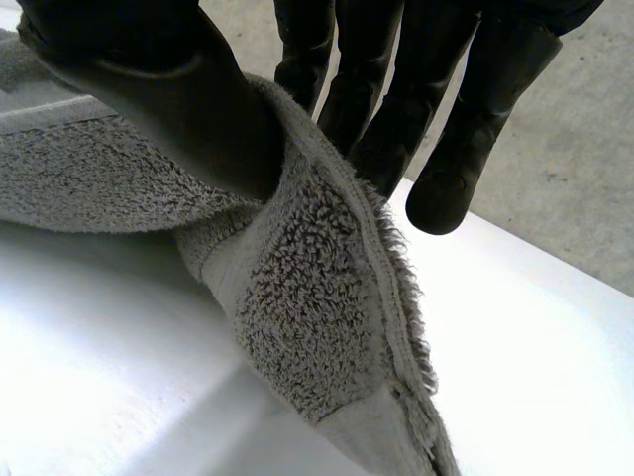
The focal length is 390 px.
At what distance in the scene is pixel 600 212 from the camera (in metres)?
0.575

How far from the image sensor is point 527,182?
61.0 cm

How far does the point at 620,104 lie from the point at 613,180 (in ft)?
0.345

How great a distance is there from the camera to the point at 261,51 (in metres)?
0.755

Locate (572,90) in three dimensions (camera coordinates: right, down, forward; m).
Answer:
(0.368, -0.205, 0.551)

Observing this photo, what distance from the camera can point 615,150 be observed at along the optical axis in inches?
21.53

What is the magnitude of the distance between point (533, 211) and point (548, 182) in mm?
49

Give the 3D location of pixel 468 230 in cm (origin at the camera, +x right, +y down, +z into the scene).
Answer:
(23.0, -0.6, 58.1)

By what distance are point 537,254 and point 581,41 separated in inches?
11.85

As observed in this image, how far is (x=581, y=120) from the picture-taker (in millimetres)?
555

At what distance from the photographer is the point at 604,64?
52.6 centimetres

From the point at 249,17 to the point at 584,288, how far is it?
2.402 feet

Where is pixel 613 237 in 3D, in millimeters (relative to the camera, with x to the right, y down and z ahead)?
(448, 4, 577)

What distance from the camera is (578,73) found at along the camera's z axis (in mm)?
542

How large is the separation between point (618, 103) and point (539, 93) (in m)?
0.099

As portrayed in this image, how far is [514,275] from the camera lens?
489 millimetres

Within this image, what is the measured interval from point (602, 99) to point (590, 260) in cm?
23.7

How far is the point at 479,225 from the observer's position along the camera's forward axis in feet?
2.004
